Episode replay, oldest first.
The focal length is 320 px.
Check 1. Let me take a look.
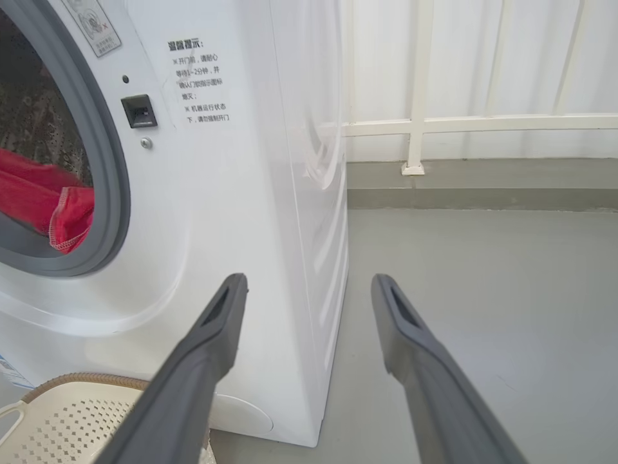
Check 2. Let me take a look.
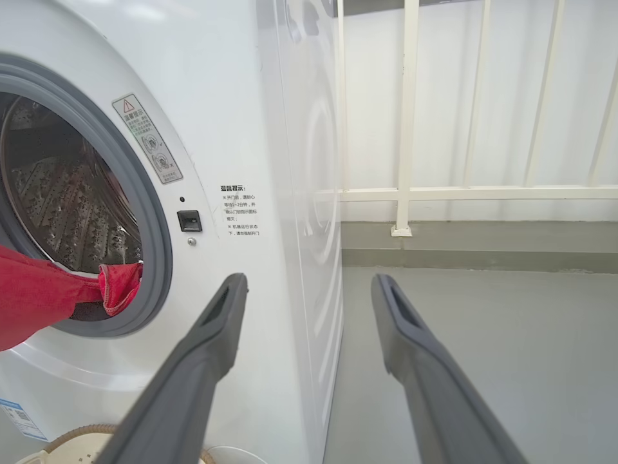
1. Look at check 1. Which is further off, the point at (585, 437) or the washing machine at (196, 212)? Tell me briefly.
The point at (585, 437) is deeper.
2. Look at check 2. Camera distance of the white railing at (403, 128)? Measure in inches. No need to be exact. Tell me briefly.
It's 42 inches away.
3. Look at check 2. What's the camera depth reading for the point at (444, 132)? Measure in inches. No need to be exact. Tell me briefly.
About 44 inches from the camera.
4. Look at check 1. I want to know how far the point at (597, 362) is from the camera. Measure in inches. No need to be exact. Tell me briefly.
About 20 inches from the camera.
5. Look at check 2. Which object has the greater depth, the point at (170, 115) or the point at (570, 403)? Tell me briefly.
That would be the point at (570, 403).
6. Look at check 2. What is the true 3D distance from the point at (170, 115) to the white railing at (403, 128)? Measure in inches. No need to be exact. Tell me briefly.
Roughly 38 inches.
